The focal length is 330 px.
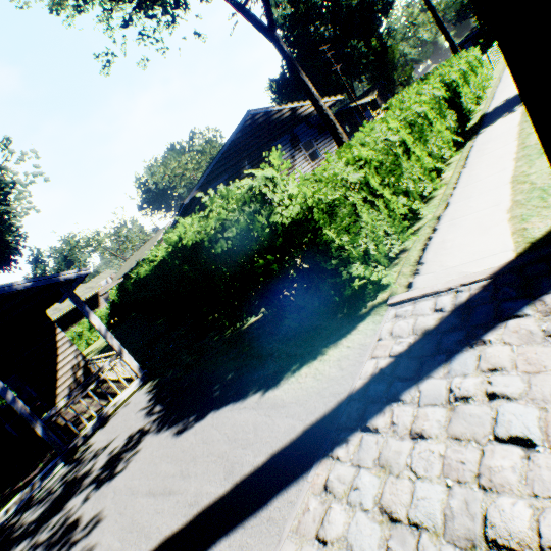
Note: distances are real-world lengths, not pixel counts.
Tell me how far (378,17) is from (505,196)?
3110 inches

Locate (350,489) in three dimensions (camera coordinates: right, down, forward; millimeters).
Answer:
(654, 1874, 2977)

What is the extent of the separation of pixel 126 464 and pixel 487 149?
35.5ft

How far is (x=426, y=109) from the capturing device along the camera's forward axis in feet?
31.0

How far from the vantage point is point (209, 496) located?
4000 millimetres

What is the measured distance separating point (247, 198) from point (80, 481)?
21.5 feet

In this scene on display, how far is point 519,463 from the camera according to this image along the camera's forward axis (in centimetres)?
234

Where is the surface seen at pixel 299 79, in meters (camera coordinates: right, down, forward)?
(1.24, -10.38, 16.86)

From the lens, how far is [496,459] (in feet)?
8.04

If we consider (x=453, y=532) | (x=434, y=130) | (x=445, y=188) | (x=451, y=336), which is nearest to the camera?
(x=453, y=532)

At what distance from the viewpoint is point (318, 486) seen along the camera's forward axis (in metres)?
3.21

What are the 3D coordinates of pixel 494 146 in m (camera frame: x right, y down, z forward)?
(5.51, -3.28, 8.32)

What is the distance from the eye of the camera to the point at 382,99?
64700 mm

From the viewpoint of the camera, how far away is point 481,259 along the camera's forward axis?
456cm

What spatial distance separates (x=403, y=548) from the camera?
235cm

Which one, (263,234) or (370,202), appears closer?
(263,234)

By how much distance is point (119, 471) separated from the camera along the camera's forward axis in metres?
5.90

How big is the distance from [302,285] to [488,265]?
8.60 feet

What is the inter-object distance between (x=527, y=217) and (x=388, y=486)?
4.16 metres

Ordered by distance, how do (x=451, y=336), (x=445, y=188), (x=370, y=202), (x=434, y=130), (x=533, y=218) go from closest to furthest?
(x=451, y=336) < (x=533, y=218) < (x=370, y=202) < (x=445, y=188) < (x=434, y=130)

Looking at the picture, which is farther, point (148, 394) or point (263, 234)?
point (148, 394)

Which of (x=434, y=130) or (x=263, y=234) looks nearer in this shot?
(x=263, y=234)

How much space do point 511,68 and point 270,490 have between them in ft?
16.9
